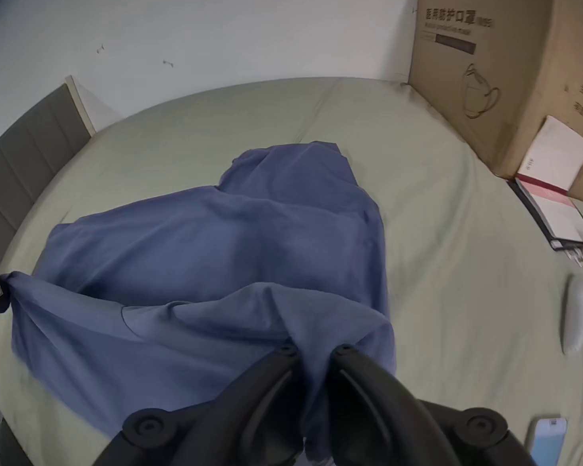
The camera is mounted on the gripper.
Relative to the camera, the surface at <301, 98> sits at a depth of 53.1 cm.
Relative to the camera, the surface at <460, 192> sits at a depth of 26.4 cm.
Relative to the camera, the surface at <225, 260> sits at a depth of 22.0 cm.
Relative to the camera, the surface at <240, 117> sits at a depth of 48.1 cm.
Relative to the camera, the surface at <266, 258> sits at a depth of 21.0 cm.
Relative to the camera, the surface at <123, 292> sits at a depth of 21.1 cm.
